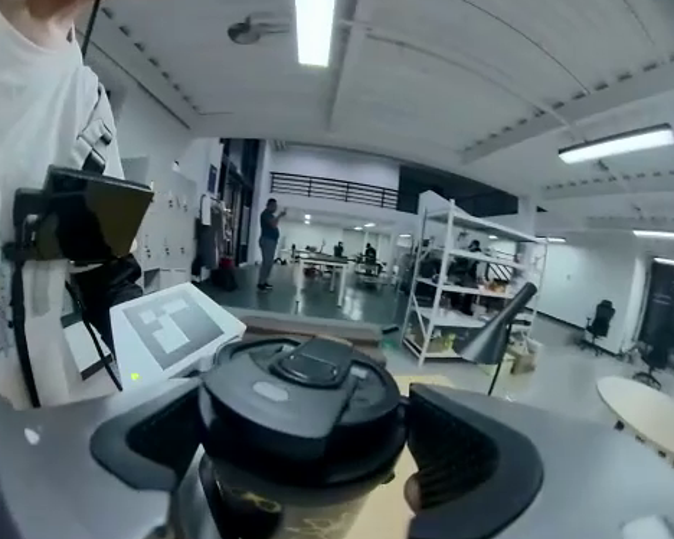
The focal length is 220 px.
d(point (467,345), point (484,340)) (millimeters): 50
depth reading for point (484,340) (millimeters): 527
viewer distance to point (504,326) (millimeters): 526
